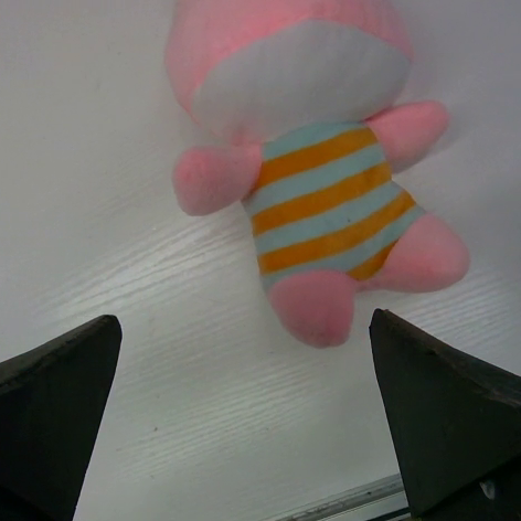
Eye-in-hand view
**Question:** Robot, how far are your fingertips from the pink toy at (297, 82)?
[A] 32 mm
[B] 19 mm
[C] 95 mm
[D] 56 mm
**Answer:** C

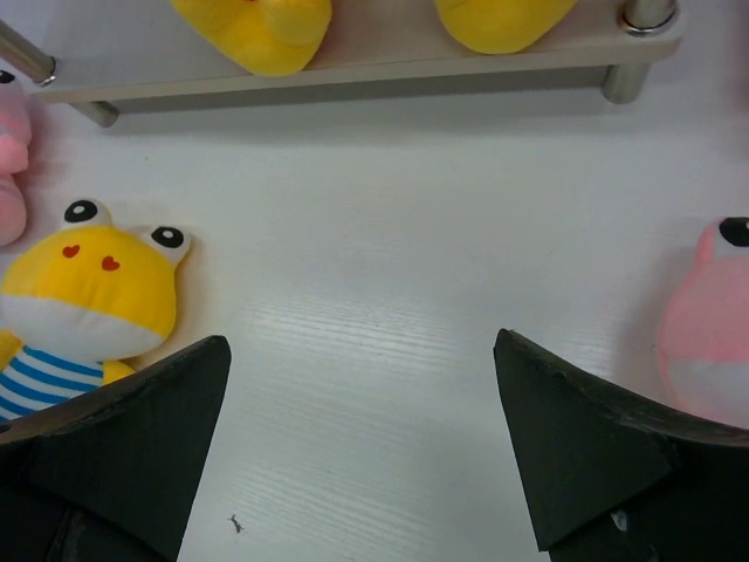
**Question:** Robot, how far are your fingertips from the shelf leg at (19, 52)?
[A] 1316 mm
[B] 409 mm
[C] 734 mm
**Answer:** B

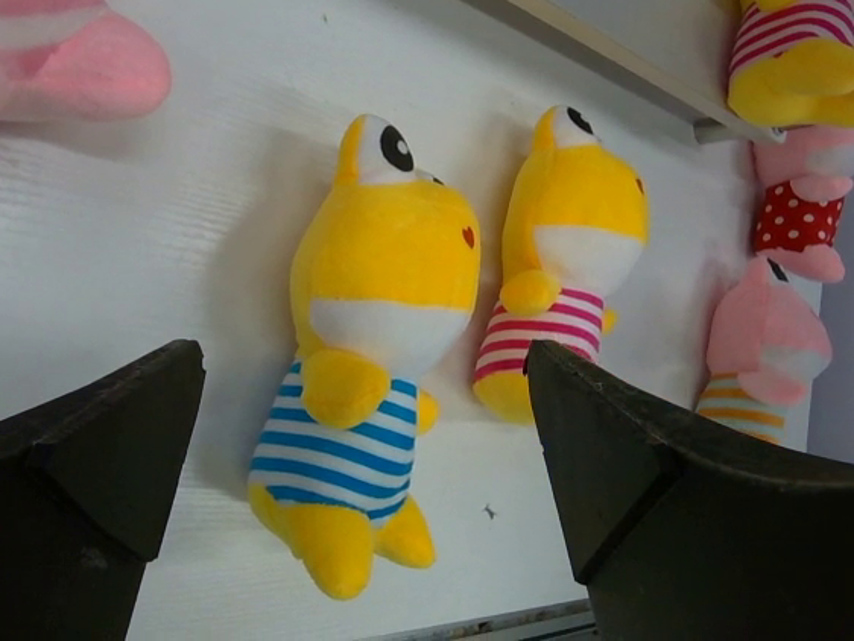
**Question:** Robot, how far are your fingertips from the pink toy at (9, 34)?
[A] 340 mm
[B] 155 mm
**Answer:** B

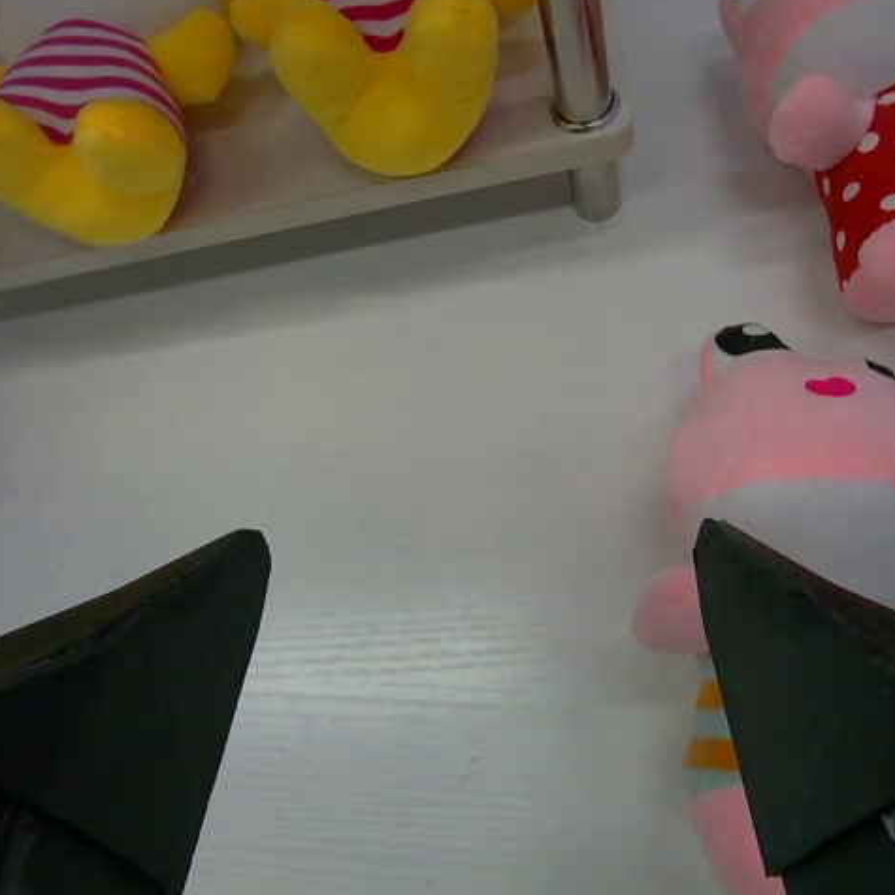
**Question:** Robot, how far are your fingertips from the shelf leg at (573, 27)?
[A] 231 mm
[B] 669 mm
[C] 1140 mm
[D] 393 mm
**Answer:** A

